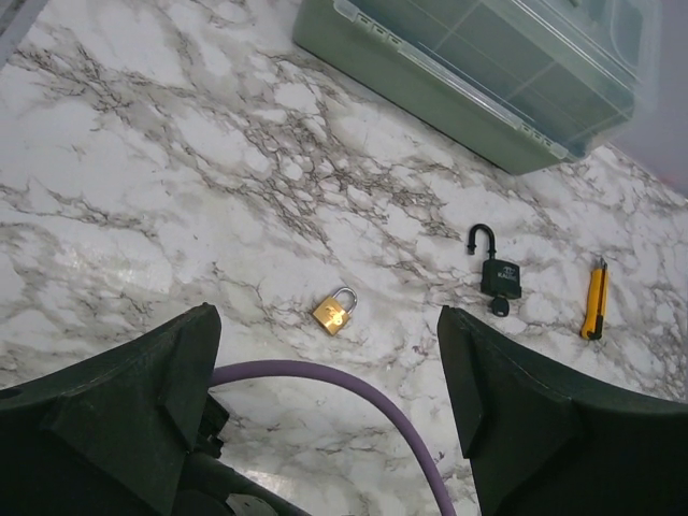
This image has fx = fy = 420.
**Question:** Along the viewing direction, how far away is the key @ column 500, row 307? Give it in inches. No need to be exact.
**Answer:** Depth: 23 inches.

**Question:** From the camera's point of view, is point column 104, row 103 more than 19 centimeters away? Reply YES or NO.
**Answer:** YES

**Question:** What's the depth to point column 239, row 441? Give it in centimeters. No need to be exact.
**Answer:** Approximately 43 centimeters.

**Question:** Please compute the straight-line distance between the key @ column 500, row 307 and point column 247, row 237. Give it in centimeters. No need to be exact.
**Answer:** The distance is about 35 centimeters.

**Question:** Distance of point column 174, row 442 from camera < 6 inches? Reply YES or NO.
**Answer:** YES

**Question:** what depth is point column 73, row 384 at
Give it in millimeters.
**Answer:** Roughly 79 millimeters from the viewpoint.

